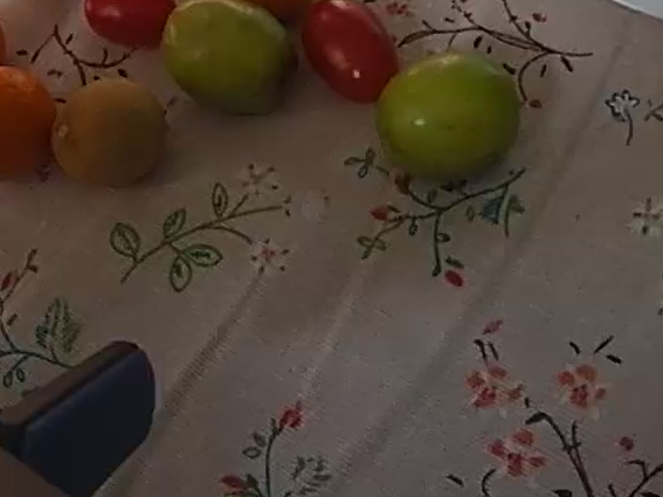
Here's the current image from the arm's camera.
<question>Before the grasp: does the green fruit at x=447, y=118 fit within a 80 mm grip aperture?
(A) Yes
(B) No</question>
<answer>A</answer>
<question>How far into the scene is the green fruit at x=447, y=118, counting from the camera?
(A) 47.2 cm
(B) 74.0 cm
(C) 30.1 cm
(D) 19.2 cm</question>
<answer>D</answer>
